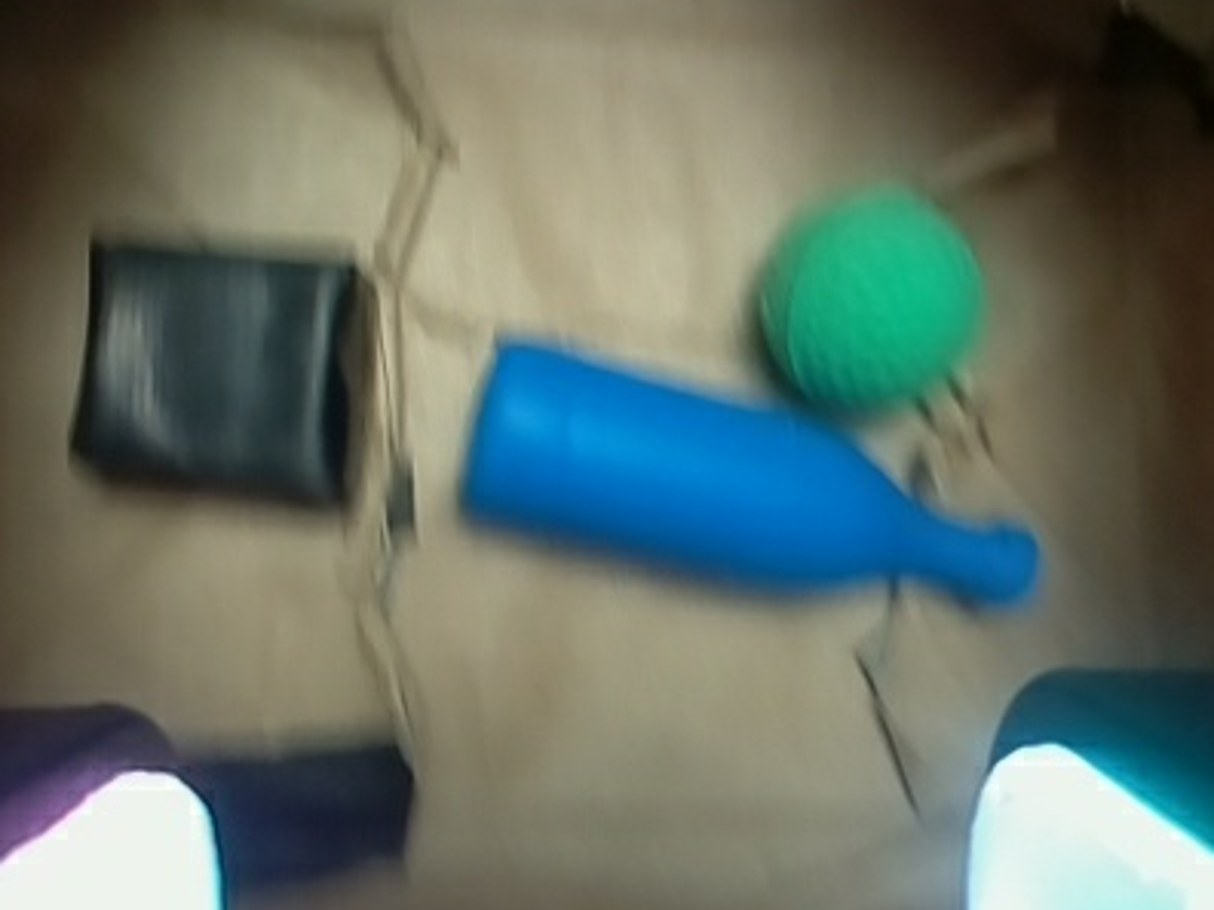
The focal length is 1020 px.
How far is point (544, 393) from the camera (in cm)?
19.1
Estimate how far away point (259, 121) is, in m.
0.22
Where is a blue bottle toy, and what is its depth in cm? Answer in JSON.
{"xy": [596, 458], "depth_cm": 18.9}
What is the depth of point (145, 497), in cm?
20.3
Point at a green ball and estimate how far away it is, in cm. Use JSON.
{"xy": [869, 307], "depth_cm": 19.2}
